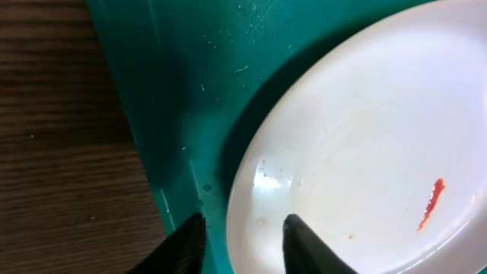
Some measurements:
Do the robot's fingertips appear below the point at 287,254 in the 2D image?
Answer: no
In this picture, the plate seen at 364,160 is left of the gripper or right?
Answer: right
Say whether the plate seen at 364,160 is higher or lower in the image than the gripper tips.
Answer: higher
